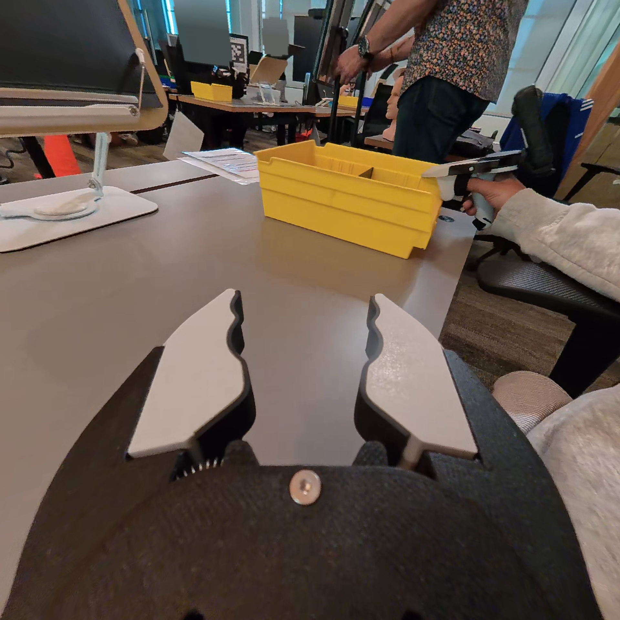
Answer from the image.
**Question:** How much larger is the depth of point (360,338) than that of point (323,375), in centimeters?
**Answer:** About 3.8 centimeters.

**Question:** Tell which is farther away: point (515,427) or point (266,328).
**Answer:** Point (266,328).

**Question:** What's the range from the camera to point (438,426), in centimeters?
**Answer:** About 6.5 centimeters.

